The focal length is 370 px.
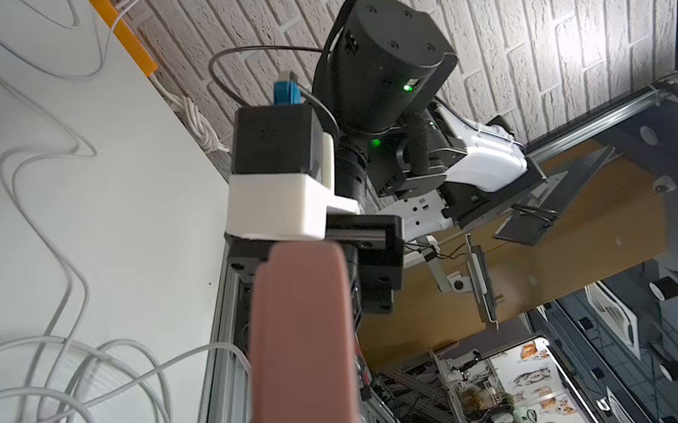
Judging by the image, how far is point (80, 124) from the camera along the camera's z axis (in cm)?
39.0

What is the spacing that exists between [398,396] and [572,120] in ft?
7.073

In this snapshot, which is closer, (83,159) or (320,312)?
(320,312)

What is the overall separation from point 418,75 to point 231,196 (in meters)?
0.130

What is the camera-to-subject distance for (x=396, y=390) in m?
2.543

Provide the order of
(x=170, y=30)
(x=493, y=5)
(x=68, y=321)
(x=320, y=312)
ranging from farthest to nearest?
1. (x=493, y=5)
2. (x=170, y=30)
3. (x=68, y=321)
4. (x=320, y=312)

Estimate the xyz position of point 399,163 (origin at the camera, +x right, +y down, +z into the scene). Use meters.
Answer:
(0.044, -0.035, 0.286)

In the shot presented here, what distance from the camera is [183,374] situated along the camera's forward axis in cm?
39.6

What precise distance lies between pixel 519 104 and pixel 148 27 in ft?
2.449

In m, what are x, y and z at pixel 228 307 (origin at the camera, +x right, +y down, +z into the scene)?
(-0.158, 0.125, 0.523)

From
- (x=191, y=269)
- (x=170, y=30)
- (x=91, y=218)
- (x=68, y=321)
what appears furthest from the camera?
(x=170, y=30)

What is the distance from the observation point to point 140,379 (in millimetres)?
335

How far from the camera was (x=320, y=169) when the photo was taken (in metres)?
0.153

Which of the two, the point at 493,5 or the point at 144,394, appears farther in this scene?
the point at 493,5

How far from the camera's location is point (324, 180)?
15.8 centimetres

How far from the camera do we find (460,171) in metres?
0.408

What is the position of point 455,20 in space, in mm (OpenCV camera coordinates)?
(214, -336, 691)

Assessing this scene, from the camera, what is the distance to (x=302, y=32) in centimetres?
65.9

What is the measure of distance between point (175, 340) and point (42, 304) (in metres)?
0.148

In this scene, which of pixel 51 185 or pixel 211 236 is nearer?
pixel 51 185

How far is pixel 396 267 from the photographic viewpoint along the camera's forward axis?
23.5 centimetres

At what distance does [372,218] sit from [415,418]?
112.76 inches

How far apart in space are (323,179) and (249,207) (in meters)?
0.034
